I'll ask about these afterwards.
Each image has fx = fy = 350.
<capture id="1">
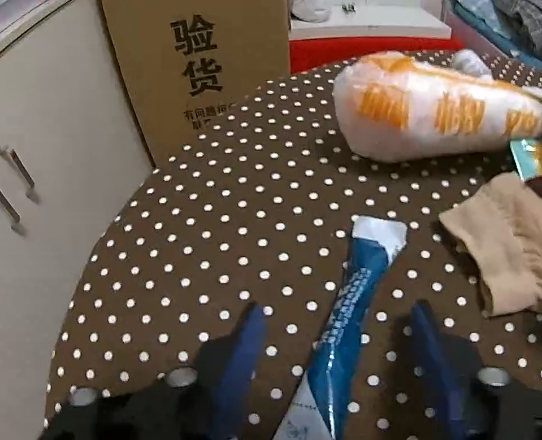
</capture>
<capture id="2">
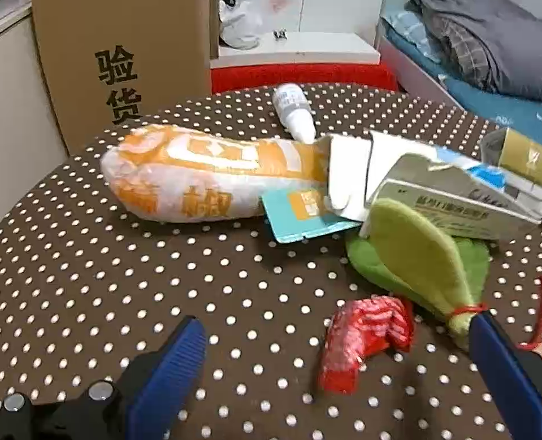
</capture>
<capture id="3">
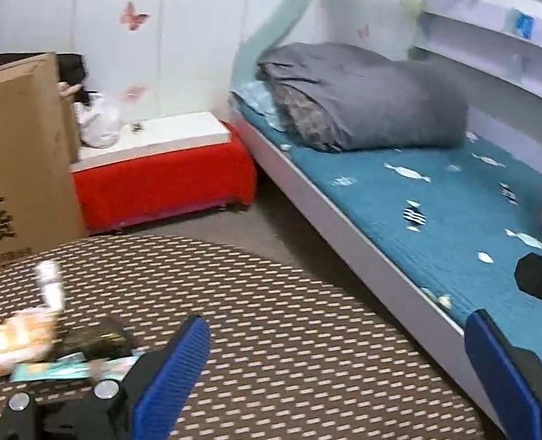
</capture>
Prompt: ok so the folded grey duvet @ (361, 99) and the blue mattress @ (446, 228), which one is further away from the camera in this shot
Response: folded grey duvet

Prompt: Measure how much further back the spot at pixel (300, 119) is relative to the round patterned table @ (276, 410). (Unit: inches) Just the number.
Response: 38.3

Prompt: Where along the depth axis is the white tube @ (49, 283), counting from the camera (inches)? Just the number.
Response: 11.7

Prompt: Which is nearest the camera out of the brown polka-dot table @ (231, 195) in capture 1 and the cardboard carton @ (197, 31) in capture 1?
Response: brown polka-dot table

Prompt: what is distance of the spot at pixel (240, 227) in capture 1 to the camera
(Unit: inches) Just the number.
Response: 6.3

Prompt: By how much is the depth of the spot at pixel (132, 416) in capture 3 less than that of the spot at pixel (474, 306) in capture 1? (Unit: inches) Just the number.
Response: 2.0

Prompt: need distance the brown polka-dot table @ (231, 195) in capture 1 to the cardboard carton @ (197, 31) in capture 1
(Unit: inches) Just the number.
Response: 29.2

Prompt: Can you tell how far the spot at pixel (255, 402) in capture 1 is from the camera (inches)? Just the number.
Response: 4.4

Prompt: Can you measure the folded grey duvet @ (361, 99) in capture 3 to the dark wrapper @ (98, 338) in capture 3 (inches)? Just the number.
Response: 47.5

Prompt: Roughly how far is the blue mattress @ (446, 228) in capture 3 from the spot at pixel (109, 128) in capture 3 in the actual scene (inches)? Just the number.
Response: 51.3

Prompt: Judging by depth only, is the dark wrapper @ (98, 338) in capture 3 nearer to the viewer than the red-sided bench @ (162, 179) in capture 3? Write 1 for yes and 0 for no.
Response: 1

